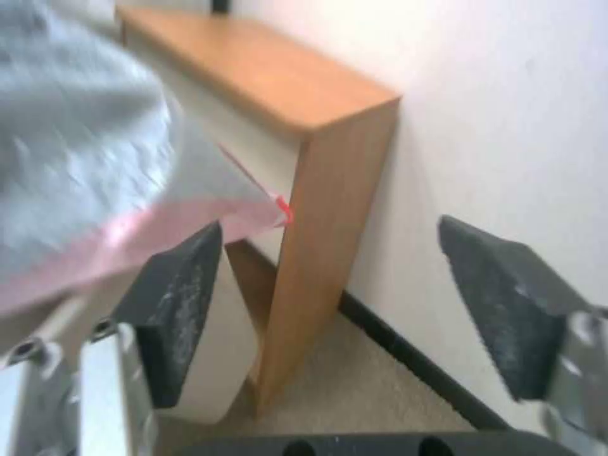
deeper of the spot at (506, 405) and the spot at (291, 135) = spot at (506, 405)
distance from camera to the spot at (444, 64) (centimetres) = 55.3
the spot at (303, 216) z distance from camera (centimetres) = 42.2
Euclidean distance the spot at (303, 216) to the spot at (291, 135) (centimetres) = 9.4
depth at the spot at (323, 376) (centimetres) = 70.8
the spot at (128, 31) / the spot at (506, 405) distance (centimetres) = 92.8
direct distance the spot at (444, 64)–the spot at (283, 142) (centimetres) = 35.8
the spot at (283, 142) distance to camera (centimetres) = 38.4
